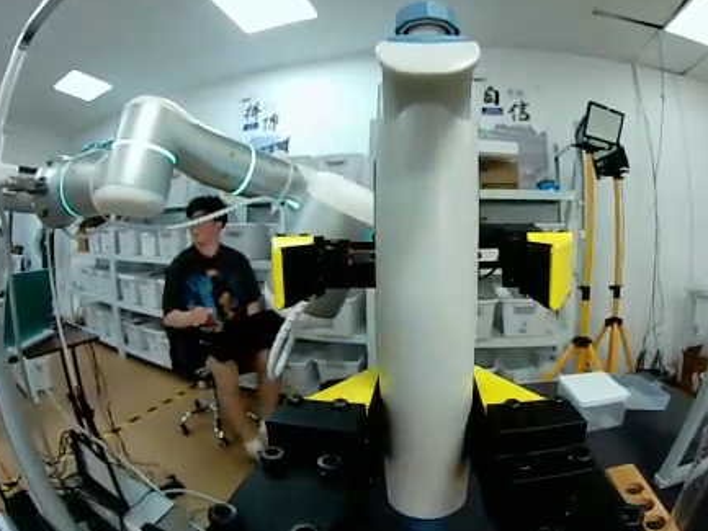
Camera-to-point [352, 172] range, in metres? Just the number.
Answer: 2.01
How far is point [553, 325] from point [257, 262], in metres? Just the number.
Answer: 1.90
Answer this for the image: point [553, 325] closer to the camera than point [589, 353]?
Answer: no
